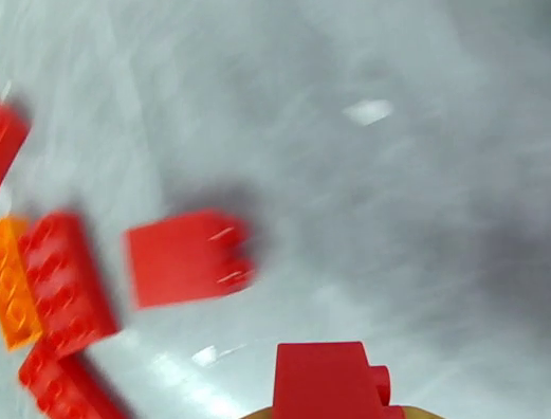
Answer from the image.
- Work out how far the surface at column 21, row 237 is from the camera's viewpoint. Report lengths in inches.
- 7.6 inches
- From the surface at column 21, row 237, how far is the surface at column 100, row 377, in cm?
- 8.0 centimetres
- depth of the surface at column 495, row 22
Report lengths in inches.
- 6.8 inches
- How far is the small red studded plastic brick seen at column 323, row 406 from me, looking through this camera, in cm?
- 6.8 centimetres
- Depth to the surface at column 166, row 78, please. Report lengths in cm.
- 20.4 centimetres
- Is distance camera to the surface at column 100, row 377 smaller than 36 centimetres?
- yep
